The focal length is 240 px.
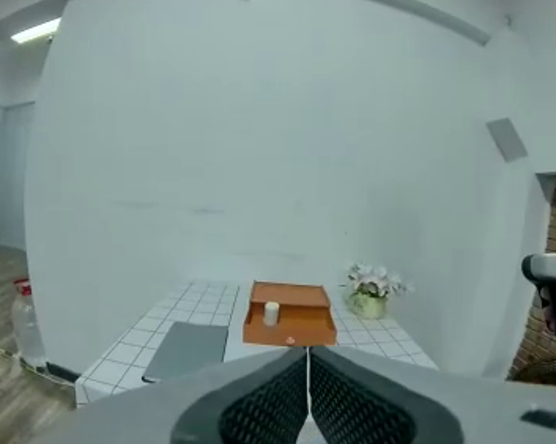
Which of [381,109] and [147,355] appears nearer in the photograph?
[147,355]

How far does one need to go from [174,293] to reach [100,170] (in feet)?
1.990

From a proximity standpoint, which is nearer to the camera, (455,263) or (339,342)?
(339,342)

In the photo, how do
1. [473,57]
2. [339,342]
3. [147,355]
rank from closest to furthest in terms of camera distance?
[147,355]
[339,342]
[473,57]

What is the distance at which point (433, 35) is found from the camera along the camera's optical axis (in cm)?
81.7

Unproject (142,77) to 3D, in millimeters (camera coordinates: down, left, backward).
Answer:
(-594, 566, -844)

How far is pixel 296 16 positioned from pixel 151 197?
0.945 metres

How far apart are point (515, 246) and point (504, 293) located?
0.265 m

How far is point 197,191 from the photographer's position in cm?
88.5

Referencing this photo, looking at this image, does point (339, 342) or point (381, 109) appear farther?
point (381, 109)

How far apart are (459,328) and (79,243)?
1.859 m

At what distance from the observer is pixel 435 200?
2.917 feet

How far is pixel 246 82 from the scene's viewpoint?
2.785 ft

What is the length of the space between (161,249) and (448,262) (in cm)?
123.7

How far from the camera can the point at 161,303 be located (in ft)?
2.323

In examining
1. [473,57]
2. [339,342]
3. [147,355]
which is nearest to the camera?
[147,355]

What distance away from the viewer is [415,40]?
82.2cm

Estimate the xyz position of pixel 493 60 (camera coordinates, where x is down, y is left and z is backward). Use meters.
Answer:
(-0.873, -1.102, -0.818)

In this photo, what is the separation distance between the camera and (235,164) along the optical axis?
2.879ft

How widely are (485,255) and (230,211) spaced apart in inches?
47.74

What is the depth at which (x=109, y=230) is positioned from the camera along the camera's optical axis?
898 mm

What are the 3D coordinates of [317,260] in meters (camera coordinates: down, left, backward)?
(0.152, -0.153, -0.909)

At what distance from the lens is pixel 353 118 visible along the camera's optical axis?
861mm
